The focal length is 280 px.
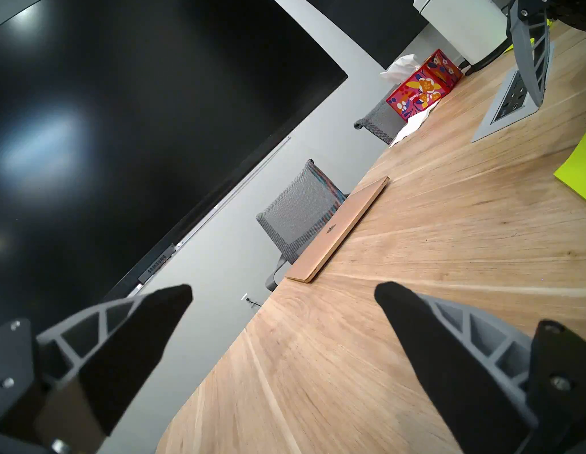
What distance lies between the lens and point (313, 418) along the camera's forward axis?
0.829ft

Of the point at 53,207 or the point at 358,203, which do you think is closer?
the point at 53,207

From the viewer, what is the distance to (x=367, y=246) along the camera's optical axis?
46.0 cm

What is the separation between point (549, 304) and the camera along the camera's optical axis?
0.487ft

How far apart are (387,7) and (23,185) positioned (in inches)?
57.74

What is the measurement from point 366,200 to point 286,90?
327mm

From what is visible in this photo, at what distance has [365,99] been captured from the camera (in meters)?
2.782

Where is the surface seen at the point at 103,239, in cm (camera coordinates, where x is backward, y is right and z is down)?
(-24.6, -18.0, 1.3)

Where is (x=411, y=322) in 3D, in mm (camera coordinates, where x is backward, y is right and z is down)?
(-91, 39, 32)

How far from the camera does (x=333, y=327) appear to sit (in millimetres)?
355

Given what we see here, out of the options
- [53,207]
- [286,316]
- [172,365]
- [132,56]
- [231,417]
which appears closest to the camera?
[53,207]

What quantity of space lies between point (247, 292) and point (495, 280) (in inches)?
96.31

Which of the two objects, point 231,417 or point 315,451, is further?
point 231,417

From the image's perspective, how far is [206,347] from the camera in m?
2.359

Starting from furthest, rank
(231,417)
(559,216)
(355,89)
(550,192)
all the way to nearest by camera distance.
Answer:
(355,89) → (231,417) → (550,192) → (559,216)

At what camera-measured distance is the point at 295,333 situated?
0.435 meters

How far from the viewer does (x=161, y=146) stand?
286 millimetres

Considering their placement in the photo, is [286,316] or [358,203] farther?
[358,203]

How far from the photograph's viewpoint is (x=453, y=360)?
0.225 feet

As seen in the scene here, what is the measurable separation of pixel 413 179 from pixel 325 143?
2.322 metres

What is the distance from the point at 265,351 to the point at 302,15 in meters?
3.022

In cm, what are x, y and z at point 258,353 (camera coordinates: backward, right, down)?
(-49.8, -6.2, 23.1)

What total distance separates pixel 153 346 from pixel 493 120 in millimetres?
522
